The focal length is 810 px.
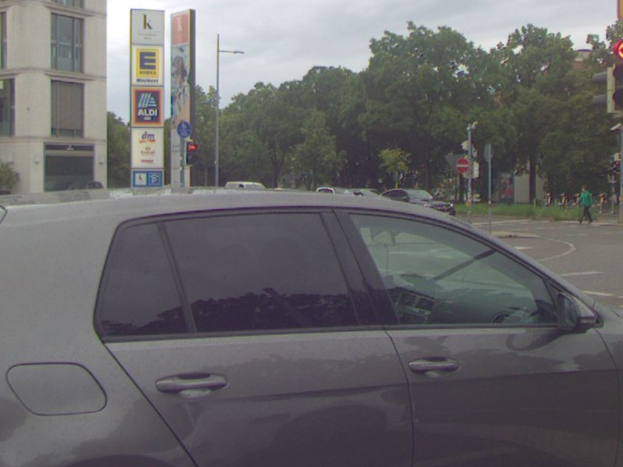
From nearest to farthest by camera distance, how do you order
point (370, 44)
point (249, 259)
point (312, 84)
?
point (249, 259), point (370, 44), point (312, 84)

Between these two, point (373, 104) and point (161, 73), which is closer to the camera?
point (161, 73)

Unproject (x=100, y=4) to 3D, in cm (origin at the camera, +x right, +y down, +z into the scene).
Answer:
(-1372, -1431, 5106)

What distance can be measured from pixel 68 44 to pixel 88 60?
164 centimetres

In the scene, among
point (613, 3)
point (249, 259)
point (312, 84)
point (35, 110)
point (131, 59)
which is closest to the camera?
point (249, 259)

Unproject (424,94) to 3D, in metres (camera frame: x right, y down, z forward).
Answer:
(8.74, -10.44, 63.50)

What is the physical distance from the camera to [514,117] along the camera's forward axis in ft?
208

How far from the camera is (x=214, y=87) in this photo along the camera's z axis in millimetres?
48846

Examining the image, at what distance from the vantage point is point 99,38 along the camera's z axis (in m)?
51.0

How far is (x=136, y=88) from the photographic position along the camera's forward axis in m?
38.3

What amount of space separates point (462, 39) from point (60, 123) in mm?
32939

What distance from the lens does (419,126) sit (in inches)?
2580

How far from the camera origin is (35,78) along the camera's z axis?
46.8 m

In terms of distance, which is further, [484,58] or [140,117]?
[484,58]

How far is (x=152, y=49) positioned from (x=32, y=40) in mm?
12097

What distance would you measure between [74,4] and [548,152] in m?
34.3

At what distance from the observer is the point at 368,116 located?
60626 millimetres

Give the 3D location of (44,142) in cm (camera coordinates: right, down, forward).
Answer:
(-1622, -525, 4788)

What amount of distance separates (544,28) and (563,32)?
12993mm

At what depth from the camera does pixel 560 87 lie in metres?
63.6

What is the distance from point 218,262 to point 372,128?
235 ft

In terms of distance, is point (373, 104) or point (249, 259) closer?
point (249, 259)

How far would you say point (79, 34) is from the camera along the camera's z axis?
164 ft
